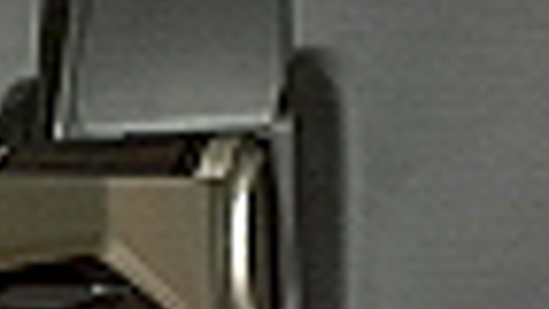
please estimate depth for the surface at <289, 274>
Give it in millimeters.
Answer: 385
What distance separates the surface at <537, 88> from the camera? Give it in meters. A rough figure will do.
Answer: 0.40
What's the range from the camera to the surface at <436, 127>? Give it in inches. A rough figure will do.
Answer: 16
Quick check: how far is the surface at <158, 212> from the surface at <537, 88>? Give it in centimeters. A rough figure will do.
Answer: 23
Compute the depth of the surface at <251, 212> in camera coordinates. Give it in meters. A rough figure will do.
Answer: 0.35
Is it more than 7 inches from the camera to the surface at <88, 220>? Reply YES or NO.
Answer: YES.
